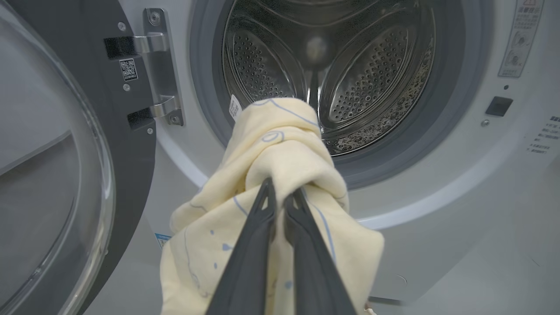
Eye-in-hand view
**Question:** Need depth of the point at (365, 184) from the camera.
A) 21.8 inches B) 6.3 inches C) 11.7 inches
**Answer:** C

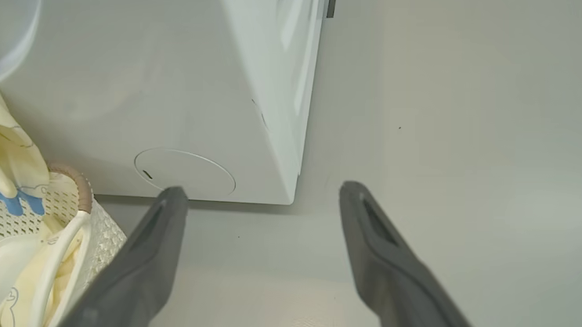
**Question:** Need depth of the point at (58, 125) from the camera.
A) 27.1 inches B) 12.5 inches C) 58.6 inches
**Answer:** B

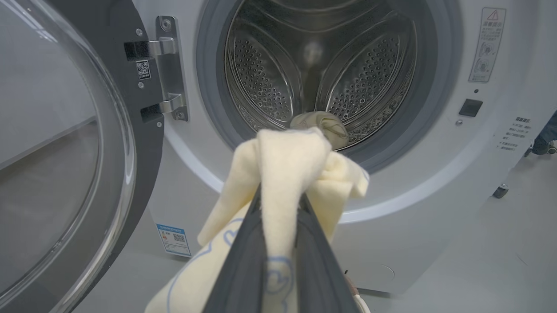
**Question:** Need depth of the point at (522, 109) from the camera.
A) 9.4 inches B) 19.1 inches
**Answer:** A

